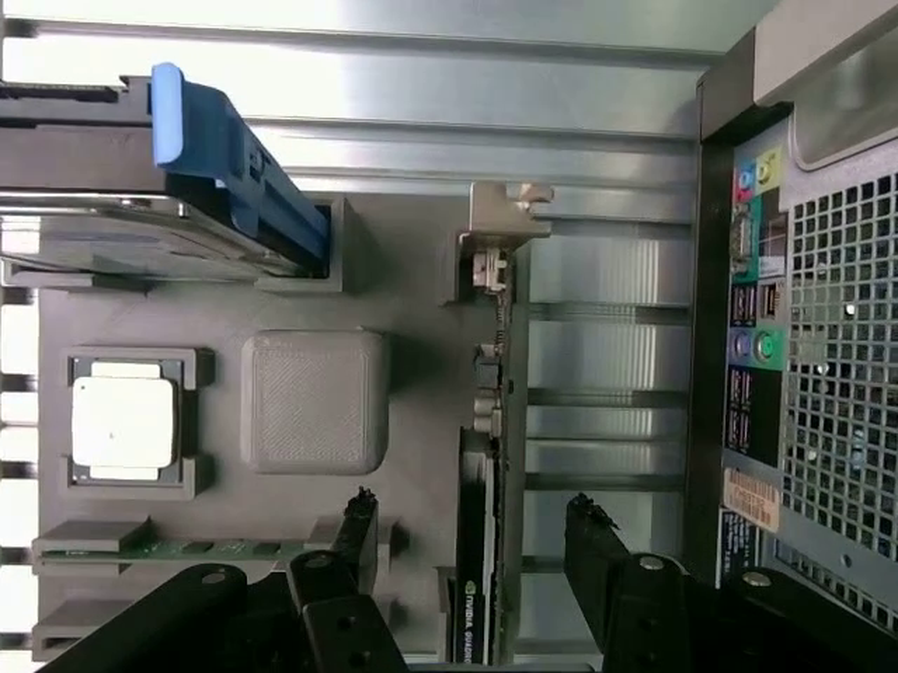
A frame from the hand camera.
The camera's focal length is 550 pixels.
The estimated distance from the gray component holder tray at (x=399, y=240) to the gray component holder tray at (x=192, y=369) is 10.5 cm.
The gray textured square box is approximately 2.8 cm in width.
